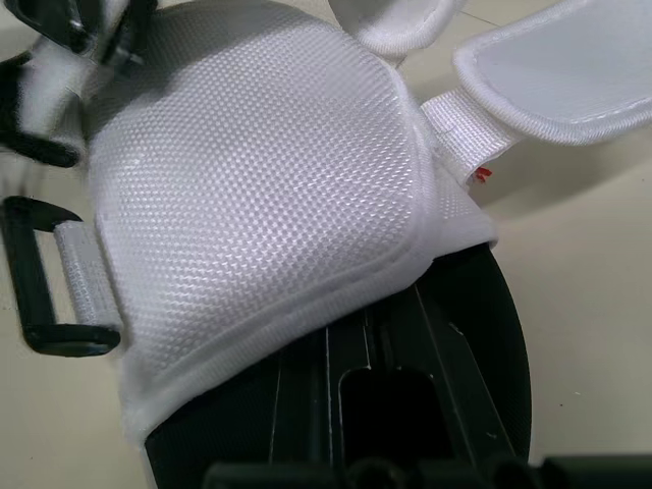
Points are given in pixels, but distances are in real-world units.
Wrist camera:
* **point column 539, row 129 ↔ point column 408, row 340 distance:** 7 cm
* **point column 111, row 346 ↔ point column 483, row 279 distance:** 8 cm
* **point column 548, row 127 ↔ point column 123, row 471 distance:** 13 cm
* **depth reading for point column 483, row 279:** 9 cm
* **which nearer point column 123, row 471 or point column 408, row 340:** point column 408, row 340
